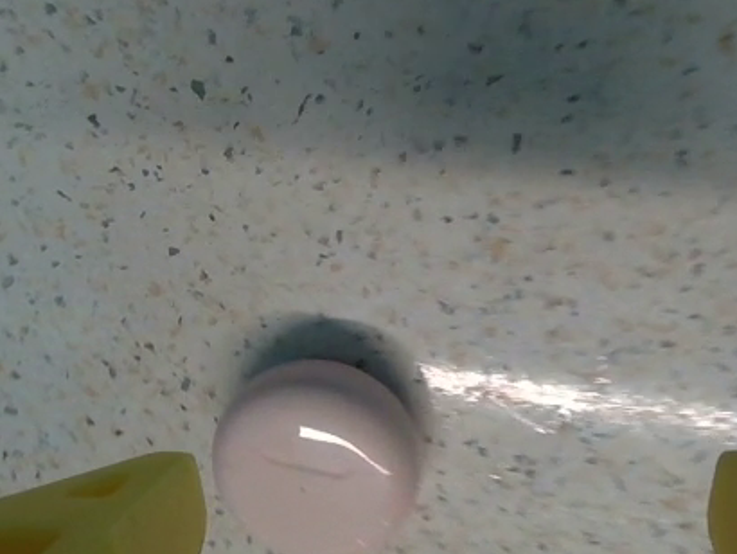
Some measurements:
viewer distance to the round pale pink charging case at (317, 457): 16cm.
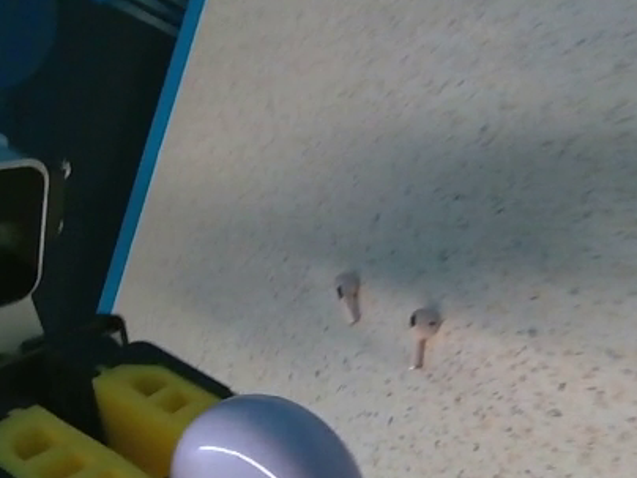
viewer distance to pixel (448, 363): 31cm.
